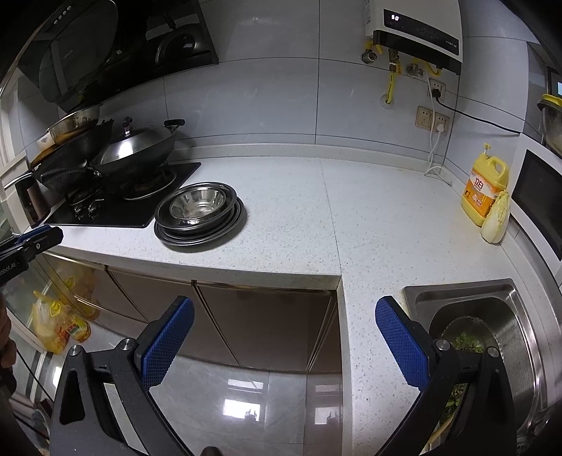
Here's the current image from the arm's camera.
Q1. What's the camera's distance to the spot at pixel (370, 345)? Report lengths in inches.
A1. 9.5

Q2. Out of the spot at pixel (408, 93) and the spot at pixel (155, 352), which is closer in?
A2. spot at pixel (155, 352)

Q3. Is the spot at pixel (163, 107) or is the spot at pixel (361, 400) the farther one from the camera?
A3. spot at pixel (163, 107)

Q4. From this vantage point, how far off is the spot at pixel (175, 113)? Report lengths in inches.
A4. 25.8

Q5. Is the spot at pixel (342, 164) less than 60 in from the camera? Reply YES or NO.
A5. YES.

